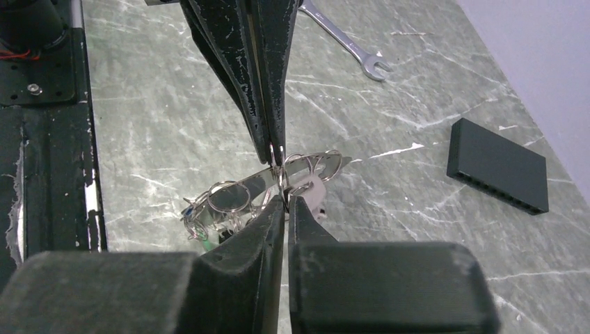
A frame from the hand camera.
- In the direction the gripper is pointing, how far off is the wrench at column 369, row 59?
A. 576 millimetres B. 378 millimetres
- B. 378 millimetres
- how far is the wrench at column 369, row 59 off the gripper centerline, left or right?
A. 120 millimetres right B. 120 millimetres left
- A. 120 millimetres right
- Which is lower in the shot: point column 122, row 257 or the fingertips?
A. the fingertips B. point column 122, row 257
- B. point column 122, row 257
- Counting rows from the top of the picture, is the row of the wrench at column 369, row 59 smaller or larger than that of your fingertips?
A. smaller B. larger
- A. smaller
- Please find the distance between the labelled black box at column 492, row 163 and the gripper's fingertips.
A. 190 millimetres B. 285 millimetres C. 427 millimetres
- C. 427 millimetres
